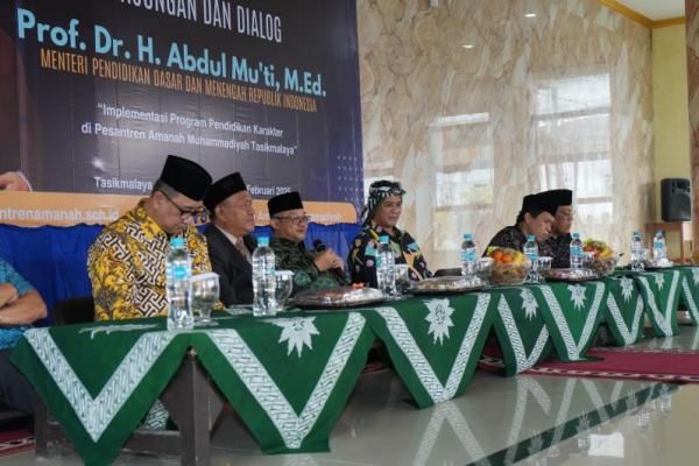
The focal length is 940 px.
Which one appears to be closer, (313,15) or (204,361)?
(204,361)

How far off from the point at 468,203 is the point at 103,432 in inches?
257

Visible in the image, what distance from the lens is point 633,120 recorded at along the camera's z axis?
12.8 metres

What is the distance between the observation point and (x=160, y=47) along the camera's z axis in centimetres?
530

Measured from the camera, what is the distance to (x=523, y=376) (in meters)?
4.45

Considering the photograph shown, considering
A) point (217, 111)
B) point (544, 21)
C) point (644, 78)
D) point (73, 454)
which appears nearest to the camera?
point (73, 454)

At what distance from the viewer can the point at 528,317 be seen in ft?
14.2

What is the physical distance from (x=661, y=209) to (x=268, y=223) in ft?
28.6

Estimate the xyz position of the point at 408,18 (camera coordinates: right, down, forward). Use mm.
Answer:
(507, -1852, 8078)

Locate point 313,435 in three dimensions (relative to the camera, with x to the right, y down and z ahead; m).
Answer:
(-0.11, 0.63, 2.93)

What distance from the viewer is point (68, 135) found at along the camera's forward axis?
4.76 m

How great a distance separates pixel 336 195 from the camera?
22.0 ft

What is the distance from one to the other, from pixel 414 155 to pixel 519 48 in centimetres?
252

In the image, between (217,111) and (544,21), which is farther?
(544,21)

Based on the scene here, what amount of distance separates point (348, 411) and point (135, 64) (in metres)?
2.43

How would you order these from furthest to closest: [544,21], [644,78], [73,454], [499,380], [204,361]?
[644,78] > [544,21] > [499,380] > [73,454] > [204,361]

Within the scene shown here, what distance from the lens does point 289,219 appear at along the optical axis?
4.71 m

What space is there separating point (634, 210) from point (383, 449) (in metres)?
10.5

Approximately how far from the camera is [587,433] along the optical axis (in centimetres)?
314

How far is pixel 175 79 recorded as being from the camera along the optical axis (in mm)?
5395

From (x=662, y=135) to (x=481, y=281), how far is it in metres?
10.3

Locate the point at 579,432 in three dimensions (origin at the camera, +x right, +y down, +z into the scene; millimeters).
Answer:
(777, 675, 3166)

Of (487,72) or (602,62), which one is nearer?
(487,72)
